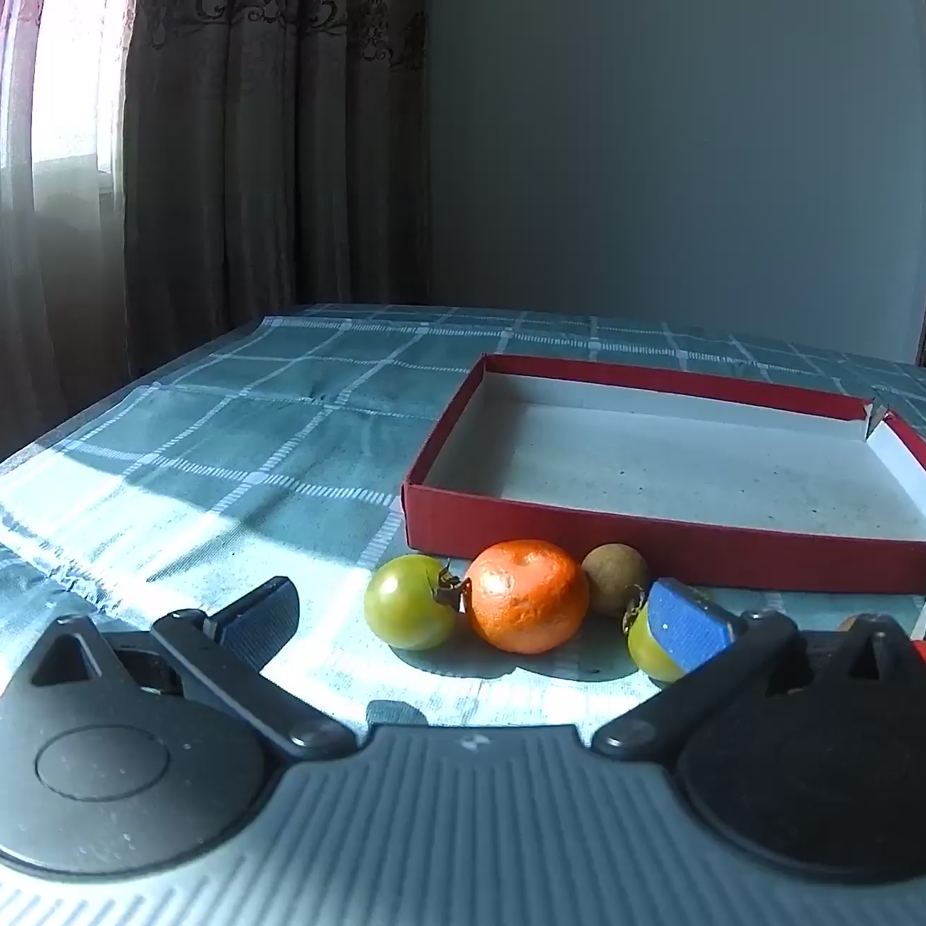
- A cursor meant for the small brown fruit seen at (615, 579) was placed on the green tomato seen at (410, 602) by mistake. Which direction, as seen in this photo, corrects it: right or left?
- right
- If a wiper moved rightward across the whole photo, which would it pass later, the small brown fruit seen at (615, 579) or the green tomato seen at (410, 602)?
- the small brown fruit
